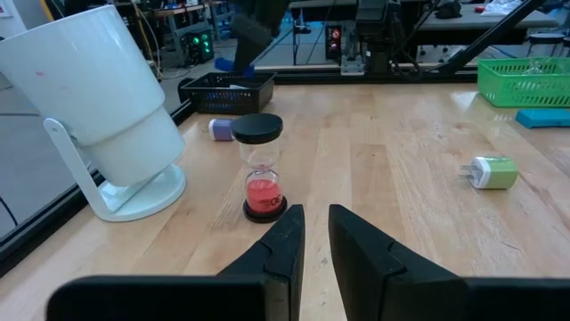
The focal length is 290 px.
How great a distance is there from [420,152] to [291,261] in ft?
1.176

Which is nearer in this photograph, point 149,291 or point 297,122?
point 149,291

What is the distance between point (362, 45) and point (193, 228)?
0.548 meters

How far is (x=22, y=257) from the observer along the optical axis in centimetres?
26.2

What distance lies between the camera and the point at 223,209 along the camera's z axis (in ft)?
0.996

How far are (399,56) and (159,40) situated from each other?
3682 millimetres

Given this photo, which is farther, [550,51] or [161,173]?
[550,51]

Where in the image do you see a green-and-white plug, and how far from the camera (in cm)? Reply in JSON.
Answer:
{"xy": [490, 172], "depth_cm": 28.6}

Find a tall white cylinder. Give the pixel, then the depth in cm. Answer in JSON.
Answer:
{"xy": [98, 98], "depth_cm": 23.8}

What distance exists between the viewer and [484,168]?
289mm

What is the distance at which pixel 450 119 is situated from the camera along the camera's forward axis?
45.3cm

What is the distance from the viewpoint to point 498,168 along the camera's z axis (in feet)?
0.941

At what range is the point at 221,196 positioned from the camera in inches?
12.74

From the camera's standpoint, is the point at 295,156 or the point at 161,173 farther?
the point at 295,156

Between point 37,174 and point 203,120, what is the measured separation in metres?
2.017

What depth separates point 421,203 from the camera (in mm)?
291

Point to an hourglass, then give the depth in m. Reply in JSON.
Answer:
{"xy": [263, 169], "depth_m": 0.267}

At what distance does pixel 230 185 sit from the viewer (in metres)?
0.340

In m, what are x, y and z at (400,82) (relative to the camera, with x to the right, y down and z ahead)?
(0.242, -0.174, 0.615)

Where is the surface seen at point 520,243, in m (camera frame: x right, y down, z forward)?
(0.196, 0.067, 0.240)
